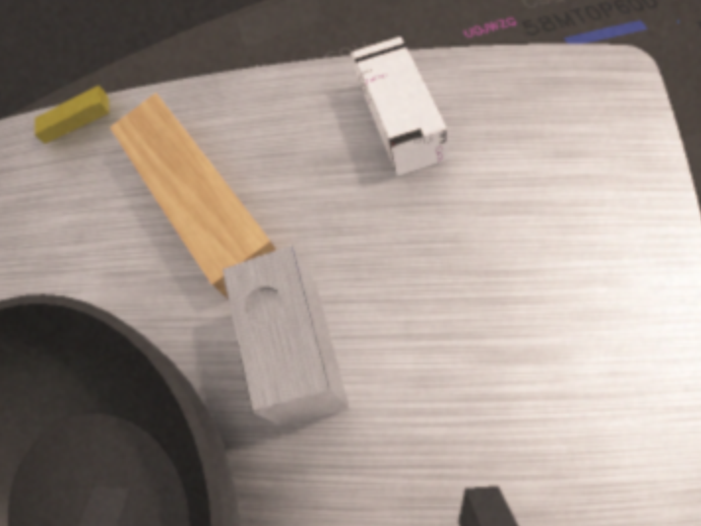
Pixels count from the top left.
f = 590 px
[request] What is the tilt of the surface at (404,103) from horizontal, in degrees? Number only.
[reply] 0
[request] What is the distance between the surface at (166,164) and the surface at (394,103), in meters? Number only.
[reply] 0.119
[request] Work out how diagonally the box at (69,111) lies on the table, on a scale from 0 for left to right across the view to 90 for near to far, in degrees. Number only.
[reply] 16
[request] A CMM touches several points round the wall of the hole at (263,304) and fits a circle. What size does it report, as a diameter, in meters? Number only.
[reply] 0.015
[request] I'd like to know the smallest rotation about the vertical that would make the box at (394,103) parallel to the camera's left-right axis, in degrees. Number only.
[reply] 74
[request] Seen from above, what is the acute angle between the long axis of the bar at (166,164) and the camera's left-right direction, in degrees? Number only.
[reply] 54
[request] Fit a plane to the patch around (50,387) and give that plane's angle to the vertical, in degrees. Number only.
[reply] 48
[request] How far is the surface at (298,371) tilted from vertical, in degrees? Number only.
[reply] 90
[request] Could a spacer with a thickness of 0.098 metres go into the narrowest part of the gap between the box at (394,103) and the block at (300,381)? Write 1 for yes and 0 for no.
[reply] 0
